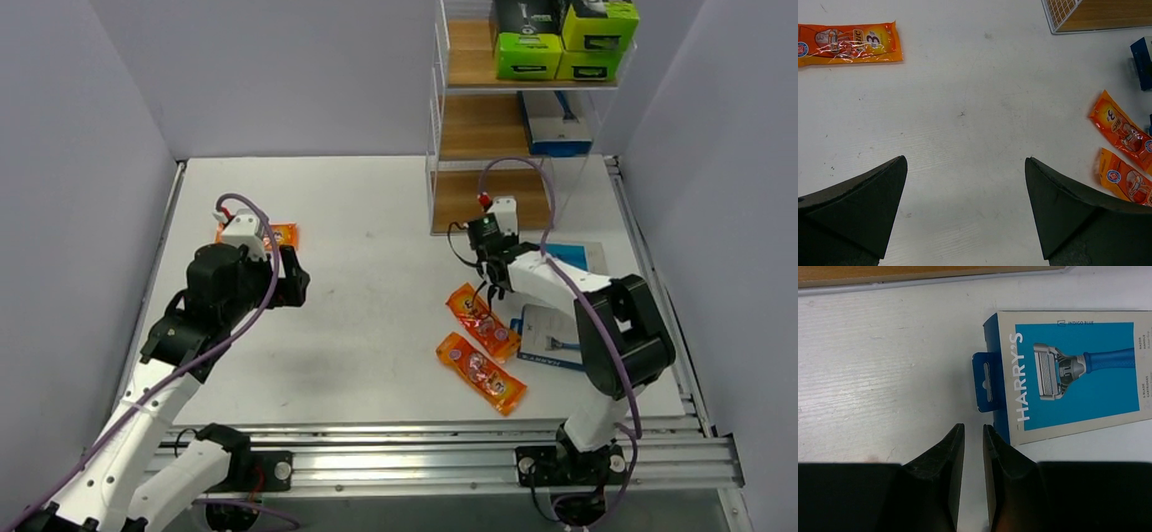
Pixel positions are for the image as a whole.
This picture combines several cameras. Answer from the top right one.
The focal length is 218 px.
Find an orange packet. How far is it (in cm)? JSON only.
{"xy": [848, 43], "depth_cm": 34.5}
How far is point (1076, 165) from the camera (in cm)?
41.0
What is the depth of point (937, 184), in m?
0.352
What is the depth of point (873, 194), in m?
0.100
